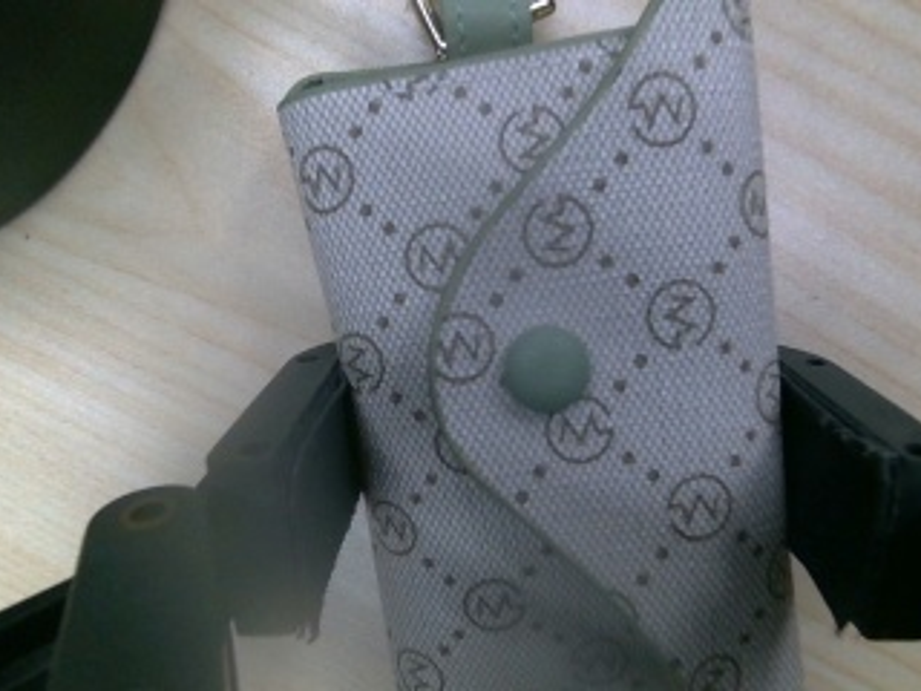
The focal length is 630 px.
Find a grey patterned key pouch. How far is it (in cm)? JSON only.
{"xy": [565, 390], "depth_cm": 6.6}
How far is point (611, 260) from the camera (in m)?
0.066
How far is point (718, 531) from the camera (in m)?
0.072
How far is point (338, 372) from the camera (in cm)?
8.3
